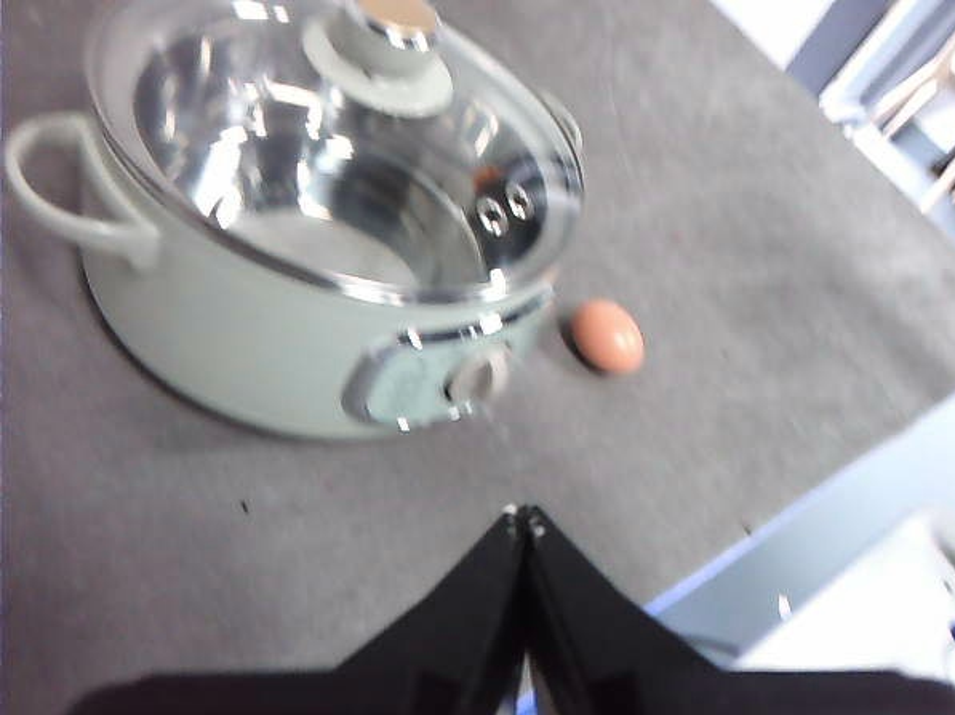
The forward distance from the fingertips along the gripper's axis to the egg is 0.386 meters.
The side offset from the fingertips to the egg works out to 0.059 meters right.
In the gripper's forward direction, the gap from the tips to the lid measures 0.352 meters.
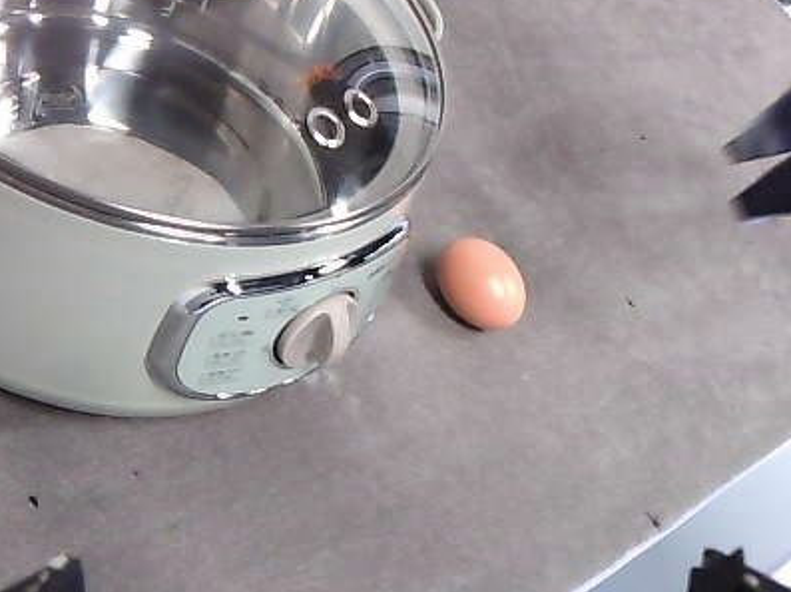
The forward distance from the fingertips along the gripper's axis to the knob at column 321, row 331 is 0.235 meters.
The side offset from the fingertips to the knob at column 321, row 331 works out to 0.028 meters left.
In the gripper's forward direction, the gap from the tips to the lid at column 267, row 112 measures 0.373 meters.
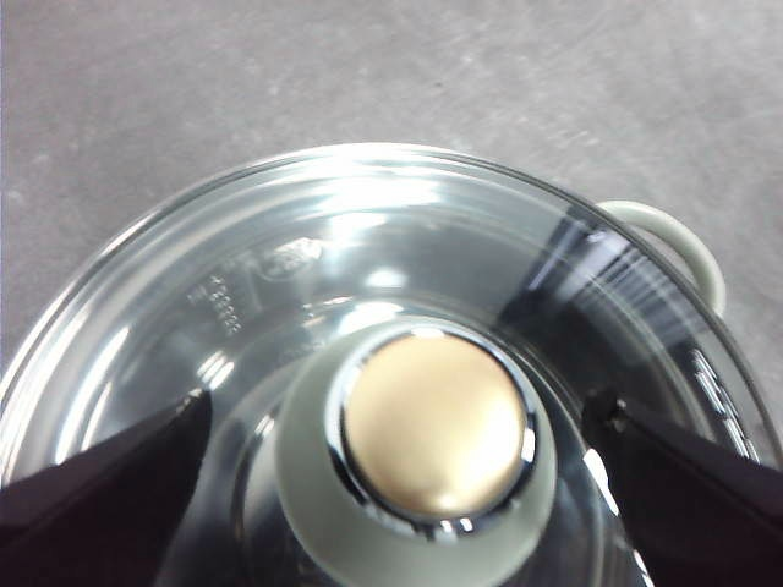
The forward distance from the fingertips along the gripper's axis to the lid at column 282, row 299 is 0.095 meters.
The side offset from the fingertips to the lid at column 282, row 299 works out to 0.048 meters left.
